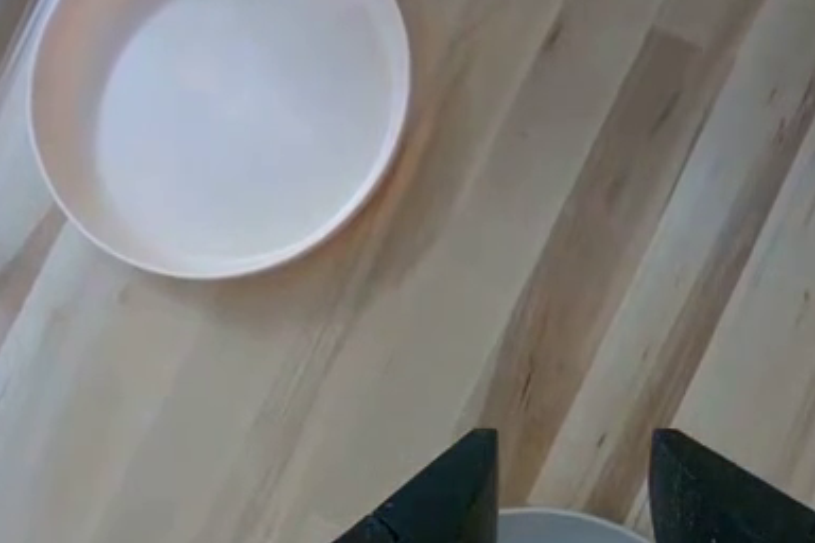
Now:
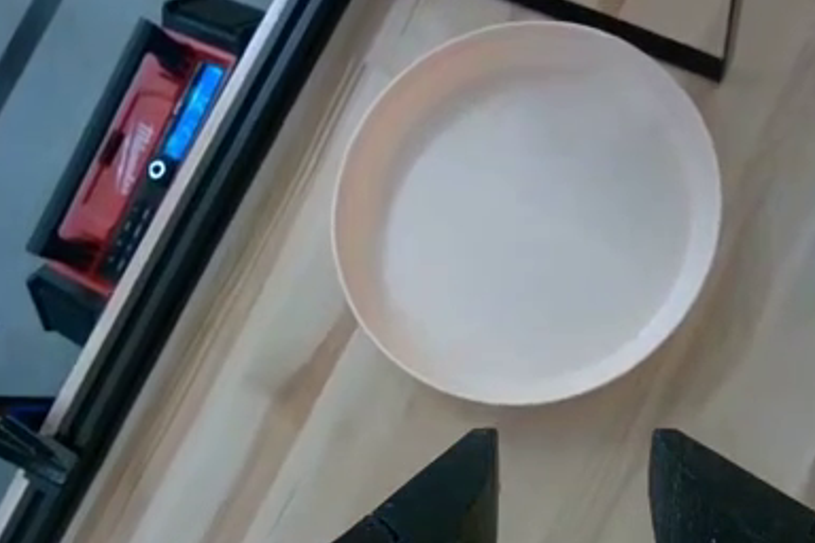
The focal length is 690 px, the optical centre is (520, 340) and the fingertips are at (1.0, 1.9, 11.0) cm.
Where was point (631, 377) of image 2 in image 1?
[341, 237]
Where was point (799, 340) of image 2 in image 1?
[496, 205]
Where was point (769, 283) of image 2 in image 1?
[468, 154]
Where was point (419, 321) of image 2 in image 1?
[130, 206]
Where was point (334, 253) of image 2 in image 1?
[30, 137]
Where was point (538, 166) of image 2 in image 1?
[244, 50]
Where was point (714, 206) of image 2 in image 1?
[406, 80]
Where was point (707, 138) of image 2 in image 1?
[398, 15]
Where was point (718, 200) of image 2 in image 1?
[408, 73]
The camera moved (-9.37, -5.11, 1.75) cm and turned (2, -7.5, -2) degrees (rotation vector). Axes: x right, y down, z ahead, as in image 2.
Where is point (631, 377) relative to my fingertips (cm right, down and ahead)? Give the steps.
Match in image 1: (341, 237)
Lens distortion: small
Without the rotation = (341, 237) rotated by (-2, 7.5, 2) degrees = (438, 259)
Parallax in x = 438 - 631 = -193 px
Pixels from centre = 438 - 520 = -82 px
Depth = (focal length * move right - pixels from centre * move ahead) / parallax = (690 * (-9.37) - (-82) * 1.75) / (-193) = (-6465.3 - (-143.5)) / (-193) = -6321.8 / (-193) = 32.8 cm
Right of the camera = (x - centre x) * depth / focal length = (631 - 520) * 32.8 / 690 = 5.3 cm
Down from the camera = (y - centre y) * depth / focal length = (377 - 340) * 32.8 / 690 = 1.8 cm
Offset = (right, down, depth) - fingertips = (5.3, 1.8, 32.8) - (1.0, 1.9, 11.0) = (4.3, -0.1, 21.8) cm
Is that point where the fingertips would close? no
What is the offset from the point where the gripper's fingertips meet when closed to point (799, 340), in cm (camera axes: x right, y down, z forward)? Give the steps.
Match in image 1: (496, 205)
Lens distortion: small
Without the rotation = (496, 205) rotated by (-2, 7.5, 2) degrees = (591, 230)
Parallax in x = 591 - 799 = -208 px
Pixels from centre = 591 - 520 = 71 px
Depth = (focal length * move right - pixels from centre * move ahead) / parallax = (690 * (-9.37) - 71 * 1.75) / (-208) = (-6465.3 - 124.25) / (-208) = -6589.55 / (-208) = 31.7 cm
Right of the camera = (x - centre x) * depth / focal length = (799 - 520) * 31.7 / 690 = 12.8 cm
Down from the camera = (y - centre y) * depth / focal length = (340 - 340) * 31.7 / 690 = 0.0 cm
Offset = (right, down, depth) - fingertips = (12.8, 0.0, 31.7) - (1.0, 1.9, 11.0) = (11.8, -1.9, 20.7) cm
Is that point where the fingertips would close? no
